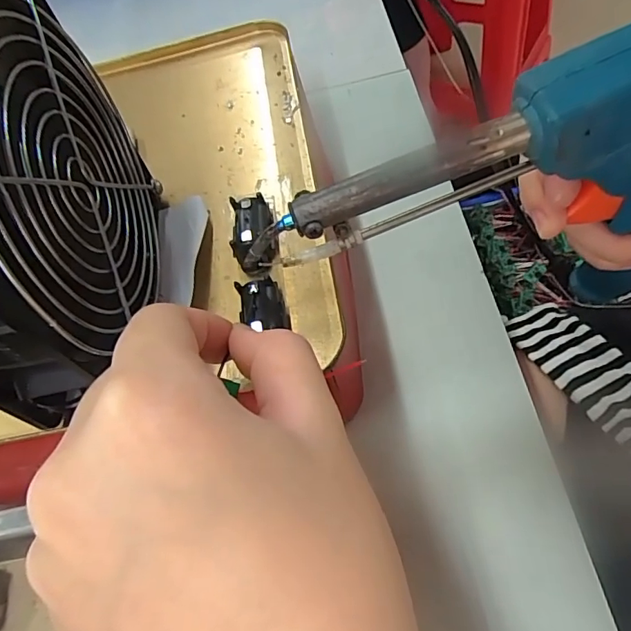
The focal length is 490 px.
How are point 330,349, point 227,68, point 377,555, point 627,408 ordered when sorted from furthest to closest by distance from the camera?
1. point 627,408
2. point 227,68
3. point 330,349
4. point 377,555

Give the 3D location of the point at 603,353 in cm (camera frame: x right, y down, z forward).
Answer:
(20.8, 2.7, 36.0)

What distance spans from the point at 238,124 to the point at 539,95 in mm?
156

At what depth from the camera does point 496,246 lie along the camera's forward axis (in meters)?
0.689

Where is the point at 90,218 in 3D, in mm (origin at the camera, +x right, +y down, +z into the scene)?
(-76, -33, 162)

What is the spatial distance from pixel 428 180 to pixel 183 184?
0.432ft

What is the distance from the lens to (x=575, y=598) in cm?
19.6

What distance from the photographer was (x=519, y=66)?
1.295 m

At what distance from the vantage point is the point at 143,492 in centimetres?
9.1

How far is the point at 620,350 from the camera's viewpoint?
1.169ft

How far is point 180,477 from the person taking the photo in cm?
9.2

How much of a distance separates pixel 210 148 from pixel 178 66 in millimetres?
85

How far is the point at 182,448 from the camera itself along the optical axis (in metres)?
0.093

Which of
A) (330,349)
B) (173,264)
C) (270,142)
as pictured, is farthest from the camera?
(270,142)

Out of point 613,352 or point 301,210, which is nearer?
point 301,210

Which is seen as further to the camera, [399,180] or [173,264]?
[173,264]

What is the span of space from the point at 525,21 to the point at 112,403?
4.791ft

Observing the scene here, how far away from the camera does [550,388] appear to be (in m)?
0.356

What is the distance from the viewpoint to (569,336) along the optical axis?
37.9cm

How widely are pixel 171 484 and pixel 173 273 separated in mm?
136

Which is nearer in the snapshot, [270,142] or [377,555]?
[377,555]

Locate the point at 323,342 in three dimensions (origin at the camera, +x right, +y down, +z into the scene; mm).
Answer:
(3, 10, 185)
